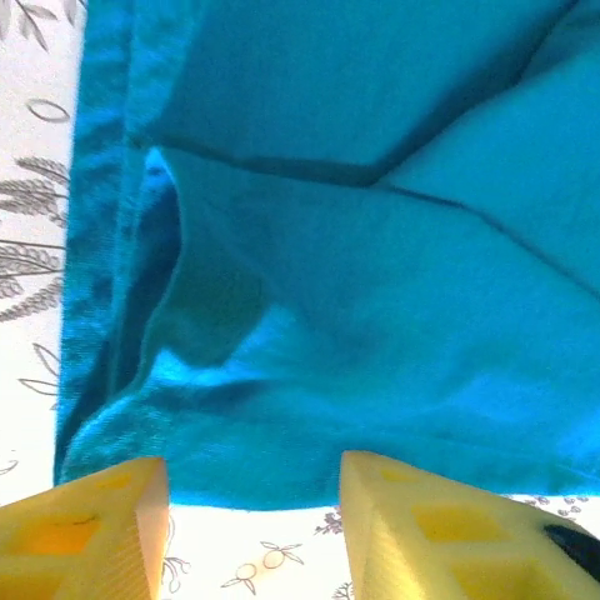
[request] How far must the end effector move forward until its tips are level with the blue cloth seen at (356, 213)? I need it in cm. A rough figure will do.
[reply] 5 centimetres
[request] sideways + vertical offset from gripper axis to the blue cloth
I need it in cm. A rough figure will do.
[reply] right by 3 centimetres; up by 4 centimetres
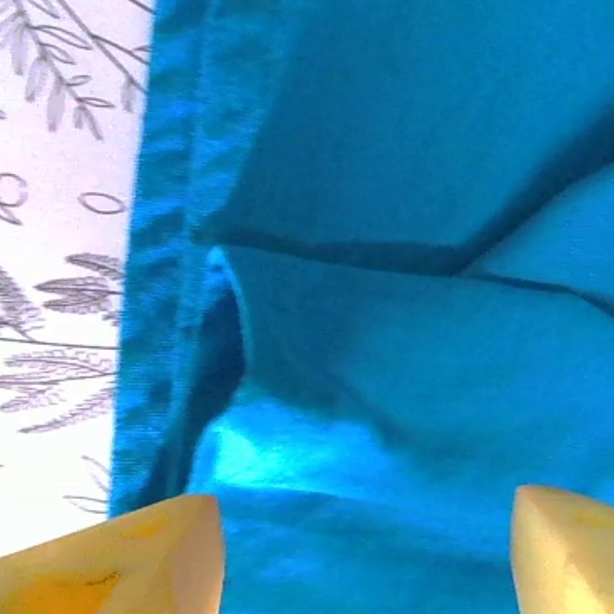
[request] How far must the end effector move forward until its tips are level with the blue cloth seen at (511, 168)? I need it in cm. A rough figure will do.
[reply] 7 centimetres
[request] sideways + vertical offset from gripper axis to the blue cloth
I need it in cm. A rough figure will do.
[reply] right by 3 centimetres; up by 3 centimetres
